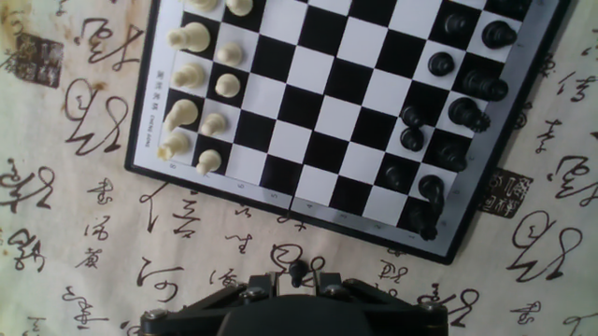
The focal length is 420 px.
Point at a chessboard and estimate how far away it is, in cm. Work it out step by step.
Location: (327, 107)
Endpoints: (148, 27), (508, 133)
Apparent size = sqrt((508 - 148)^2 + (133 - 27)^2) = 375 px
True size ≈ 21.8 cm
Distance = focal length * true size / apparent size = 420 * 21.8 / 375 = 24.4 cm
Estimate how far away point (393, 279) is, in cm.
29.6
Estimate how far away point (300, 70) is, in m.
0.24
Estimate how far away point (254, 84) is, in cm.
24.9
